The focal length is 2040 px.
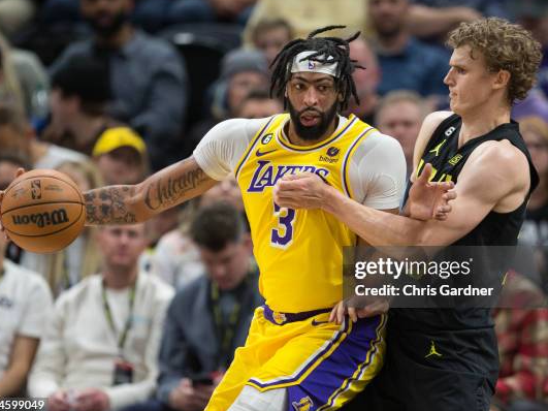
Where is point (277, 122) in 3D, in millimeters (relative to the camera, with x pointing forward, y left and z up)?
(10468, -16, 425)

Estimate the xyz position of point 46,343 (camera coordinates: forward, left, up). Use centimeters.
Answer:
(1476, 164, -99)

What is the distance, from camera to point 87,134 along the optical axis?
60.5 feet

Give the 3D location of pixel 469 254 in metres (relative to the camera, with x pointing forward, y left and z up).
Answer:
(10.15, -0.97, -0.24)

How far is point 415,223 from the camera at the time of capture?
979 cm

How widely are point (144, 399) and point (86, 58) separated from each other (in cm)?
511

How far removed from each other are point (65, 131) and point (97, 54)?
5.00 ft

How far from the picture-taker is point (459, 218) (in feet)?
32.0

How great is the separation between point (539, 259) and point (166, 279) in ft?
9.67

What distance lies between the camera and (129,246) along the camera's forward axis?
577 inches

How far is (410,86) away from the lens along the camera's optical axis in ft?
63.1

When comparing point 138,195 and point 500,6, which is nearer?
point 138,195

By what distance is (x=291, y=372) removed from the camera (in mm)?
9831

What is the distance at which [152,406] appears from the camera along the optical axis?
46.5 feet

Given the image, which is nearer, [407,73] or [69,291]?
[69,291]

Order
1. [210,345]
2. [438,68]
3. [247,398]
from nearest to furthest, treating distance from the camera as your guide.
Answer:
1. [247,398]
2. [210,345]
3. [438,68]

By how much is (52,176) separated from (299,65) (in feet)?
4.94

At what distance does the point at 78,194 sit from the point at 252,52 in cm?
816

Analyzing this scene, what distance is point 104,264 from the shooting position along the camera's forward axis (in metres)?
14.9

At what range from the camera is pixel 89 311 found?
14.7 meters

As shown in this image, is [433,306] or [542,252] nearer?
[433,306]

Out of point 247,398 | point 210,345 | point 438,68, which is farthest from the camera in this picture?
point 438,68

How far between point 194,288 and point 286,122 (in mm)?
4171
